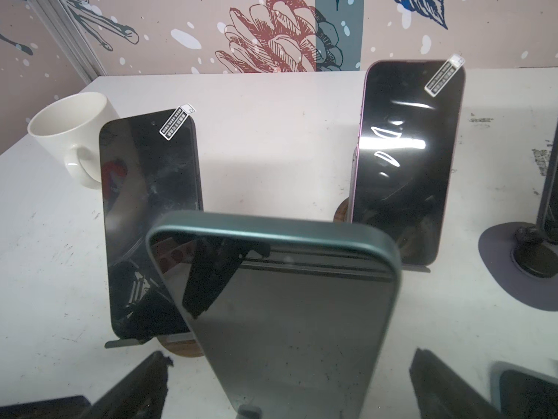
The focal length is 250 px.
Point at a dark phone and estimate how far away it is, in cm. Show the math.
Position in the image: (408, 121)
Edge pixels: (356, 152), (450, 167)
Size in pixels = √((450 - 356)² + (167 - 152)²) = 95 px
Actual size ≈ 7.2 cm
Distance = focal length · actual size / size in pixels = 250 · 7.2 / 95 = 18.9 cm
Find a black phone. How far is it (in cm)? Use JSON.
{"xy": [148, 165], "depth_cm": 17.9}
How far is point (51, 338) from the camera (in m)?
0.235
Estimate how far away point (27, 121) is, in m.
0.518
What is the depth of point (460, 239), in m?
0.248
